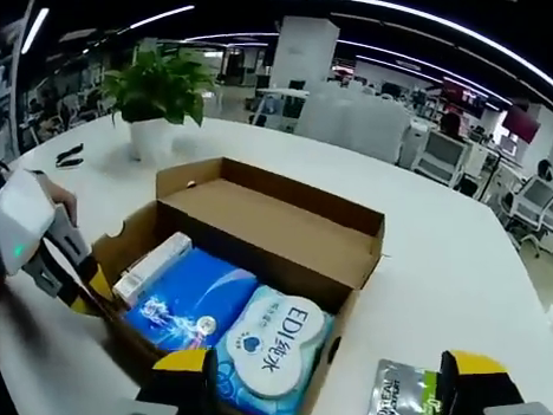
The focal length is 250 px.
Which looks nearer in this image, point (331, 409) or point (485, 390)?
point (485, 390)

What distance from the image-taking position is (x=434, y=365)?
0.226 meters

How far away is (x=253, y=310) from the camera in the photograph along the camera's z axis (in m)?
0.231

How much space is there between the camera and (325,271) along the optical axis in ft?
0.812

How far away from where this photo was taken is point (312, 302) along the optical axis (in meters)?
0.254

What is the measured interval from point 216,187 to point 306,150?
1.768 feet

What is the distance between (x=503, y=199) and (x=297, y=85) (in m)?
4.325

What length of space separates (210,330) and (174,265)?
0.334ft

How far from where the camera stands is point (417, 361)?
0.772 ft

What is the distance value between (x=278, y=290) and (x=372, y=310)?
148 mm

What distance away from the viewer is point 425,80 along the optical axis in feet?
13.493

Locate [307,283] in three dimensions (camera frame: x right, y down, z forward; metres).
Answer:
(0.032, 0.079, 0.251)

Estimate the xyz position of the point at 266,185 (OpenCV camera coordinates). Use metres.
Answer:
(-0.017, -0.038, 0.420)

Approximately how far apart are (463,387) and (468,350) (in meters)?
0.318

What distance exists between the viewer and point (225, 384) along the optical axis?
0.168 meters

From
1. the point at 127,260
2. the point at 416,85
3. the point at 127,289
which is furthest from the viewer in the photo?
the point at 416,85

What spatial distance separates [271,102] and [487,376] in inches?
173.61

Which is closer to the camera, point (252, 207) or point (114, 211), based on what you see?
point (252, 207)

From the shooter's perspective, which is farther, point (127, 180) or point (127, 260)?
point (127, 180)

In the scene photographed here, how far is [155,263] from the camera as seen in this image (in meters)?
0.266

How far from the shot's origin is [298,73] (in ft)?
15.675

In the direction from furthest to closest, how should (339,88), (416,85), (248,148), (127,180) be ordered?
(416,85)
(339,88)
(248,148)
(127,180)

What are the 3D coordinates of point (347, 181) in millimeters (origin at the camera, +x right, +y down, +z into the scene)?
(201, -77, 686)
